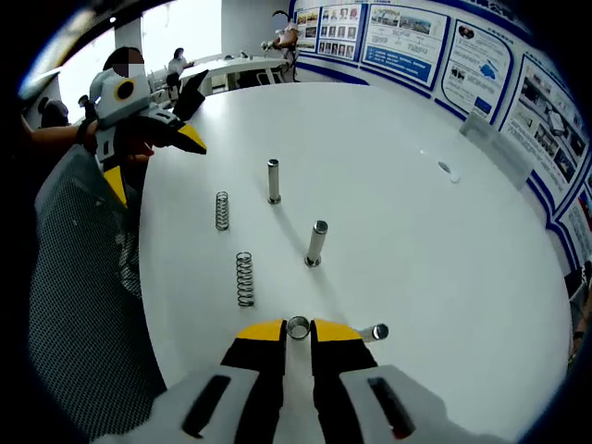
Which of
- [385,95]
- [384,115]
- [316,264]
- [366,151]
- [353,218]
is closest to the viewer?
[316,264]

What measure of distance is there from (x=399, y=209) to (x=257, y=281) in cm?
21.3

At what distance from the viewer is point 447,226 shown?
0.804ft

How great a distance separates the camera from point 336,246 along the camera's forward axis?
212 mm

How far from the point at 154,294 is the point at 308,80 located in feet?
14.22

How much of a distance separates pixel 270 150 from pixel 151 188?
0.22m

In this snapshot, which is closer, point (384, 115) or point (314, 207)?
point (314, 207)

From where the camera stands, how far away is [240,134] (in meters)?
0.35

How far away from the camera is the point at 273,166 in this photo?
0.20 meters

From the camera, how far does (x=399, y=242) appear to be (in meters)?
0.22

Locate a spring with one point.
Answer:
(296,326)

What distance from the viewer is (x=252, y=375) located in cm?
5.0

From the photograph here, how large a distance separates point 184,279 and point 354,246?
19.0 cm

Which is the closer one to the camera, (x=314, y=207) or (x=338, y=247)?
(x=338, y=247)

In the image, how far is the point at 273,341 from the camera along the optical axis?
0.08 m

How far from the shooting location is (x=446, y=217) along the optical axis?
25.6 cm

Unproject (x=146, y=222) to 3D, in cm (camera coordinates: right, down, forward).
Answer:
(-21.5, -0.8, 21.2)

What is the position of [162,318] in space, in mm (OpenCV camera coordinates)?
(-139, 92, 146)
